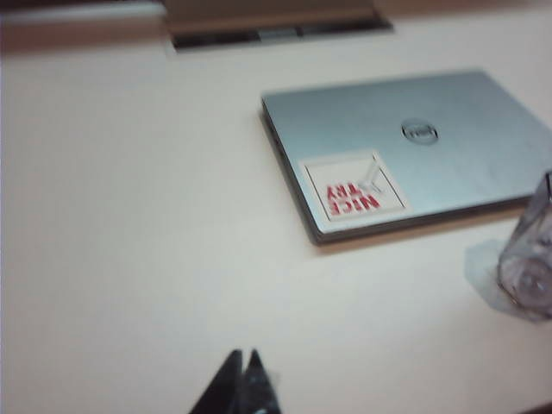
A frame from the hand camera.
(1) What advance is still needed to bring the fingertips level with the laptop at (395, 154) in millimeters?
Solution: Approximately 336 mm
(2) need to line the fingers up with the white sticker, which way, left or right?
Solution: Right
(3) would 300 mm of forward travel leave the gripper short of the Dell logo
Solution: Yes
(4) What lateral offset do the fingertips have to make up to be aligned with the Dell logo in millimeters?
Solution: 162 mm to the right
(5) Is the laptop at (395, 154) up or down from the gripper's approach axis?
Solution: Down
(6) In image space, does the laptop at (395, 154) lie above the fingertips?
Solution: Yes
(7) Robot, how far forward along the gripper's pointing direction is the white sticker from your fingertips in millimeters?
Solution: Approximately 288 mm
